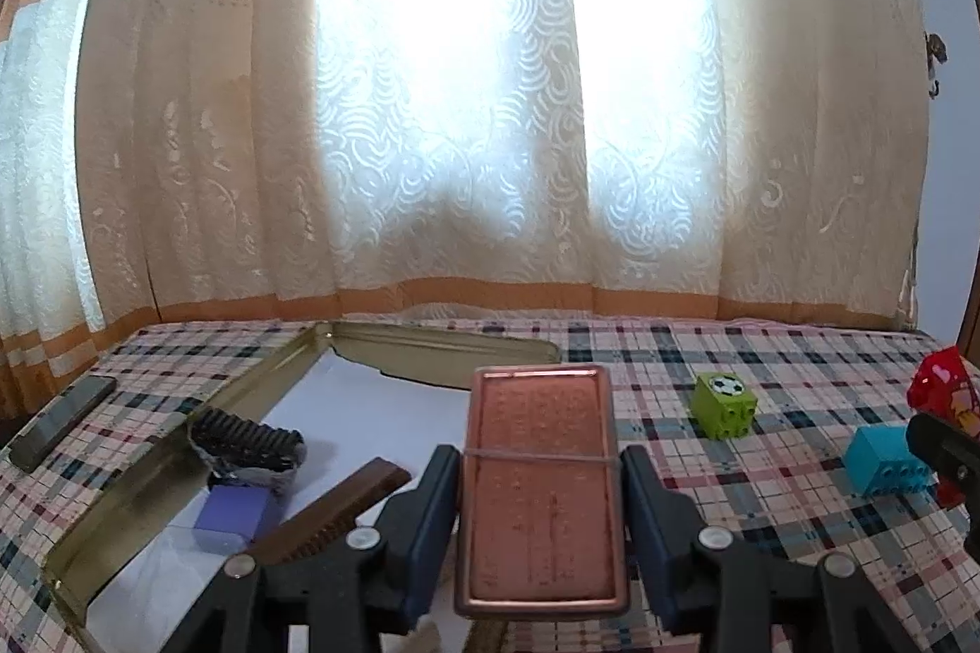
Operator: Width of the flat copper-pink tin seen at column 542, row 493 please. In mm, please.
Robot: About 40 mm
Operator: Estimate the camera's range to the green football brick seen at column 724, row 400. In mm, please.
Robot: About 262 mm
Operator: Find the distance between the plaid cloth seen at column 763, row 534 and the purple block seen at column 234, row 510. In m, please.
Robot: About 0.27 m
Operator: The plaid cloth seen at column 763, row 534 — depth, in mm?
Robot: About 195 mm
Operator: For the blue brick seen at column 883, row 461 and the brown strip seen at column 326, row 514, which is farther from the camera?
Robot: The blue brick
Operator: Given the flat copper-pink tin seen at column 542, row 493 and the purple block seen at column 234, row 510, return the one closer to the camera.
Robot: The flat copper-pink tin
